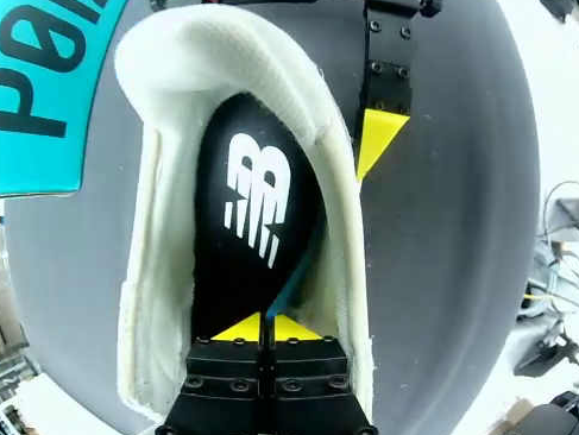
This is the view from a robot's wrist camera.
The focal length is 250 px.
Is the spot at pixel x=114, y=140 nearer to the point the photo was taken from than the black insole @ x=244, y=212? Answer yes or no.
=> no
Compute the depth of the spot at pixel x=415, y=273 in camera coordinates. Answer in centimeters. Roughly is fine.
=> 14 centimeters
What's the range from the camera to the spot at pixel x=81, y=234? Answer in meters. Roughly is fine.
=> 0.18 meters
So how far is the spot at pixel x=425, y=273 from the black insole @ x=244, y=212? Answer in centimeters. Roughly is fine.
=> 12 centimeters
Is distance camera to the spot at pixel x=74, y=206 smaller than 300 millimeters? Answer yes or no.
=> yes
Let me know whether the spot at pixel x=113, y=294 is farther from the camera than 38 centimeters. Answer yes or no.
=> no
